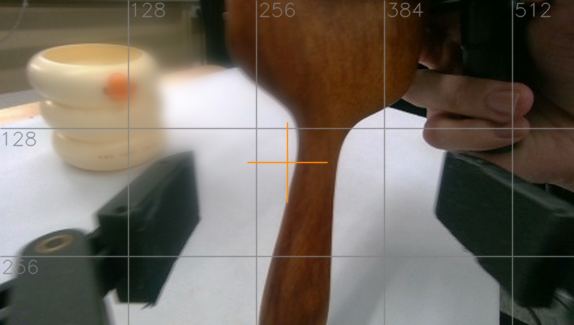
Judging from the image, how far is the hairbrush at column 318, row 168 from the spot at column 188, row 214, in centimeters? 4.8
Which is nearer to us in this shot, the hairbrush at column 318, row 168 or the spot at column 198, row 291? hairbrush at column 318, row 168
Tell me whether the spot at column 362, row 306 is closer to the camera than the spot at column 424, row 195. yes
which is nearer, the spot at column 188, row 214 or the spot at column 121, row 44 spot at column 188, row 214
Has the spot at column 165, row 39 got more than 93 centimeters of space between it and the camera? yes
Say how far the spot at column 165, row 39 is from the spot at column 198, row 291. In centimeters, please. 174.6
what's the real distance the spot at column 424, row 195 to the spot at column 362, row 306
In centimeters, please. 15.7
